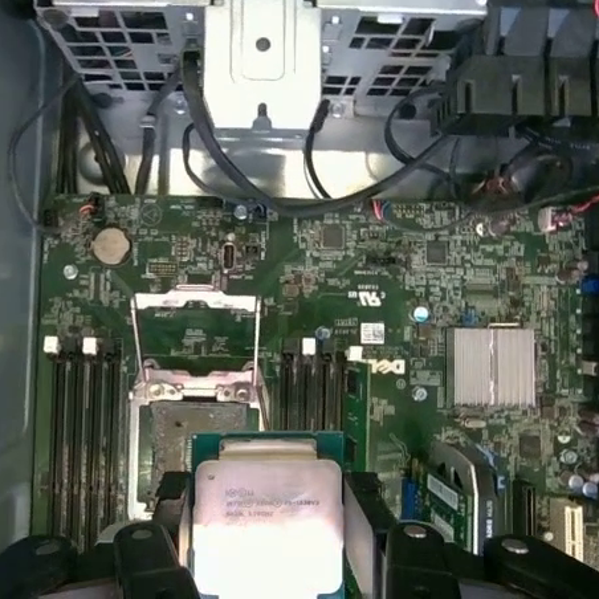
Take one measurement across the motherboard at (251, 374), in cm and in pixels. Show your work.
True size ≈ 30.1 cm
Endpoints: (38, 363), (583, 393)
Size in pixels = √((583 − 38)² + (393 − 363)²) = 546 px
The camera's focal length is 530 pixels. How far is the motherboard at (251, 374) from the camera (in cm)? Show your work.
Depth = focal length × true size / size in pixels = 530 × 30.1 / 546 = 29.2 cm
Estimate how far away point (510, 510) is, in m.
0.281
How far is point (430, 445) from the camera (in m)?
0.286
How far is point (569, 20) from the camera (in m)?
0.218
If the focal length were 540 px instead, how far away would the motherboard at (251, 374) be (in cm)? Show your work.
Depth = focal length × true size / size in pixels = 540 × 30.1 / 546 = 29.8 cm
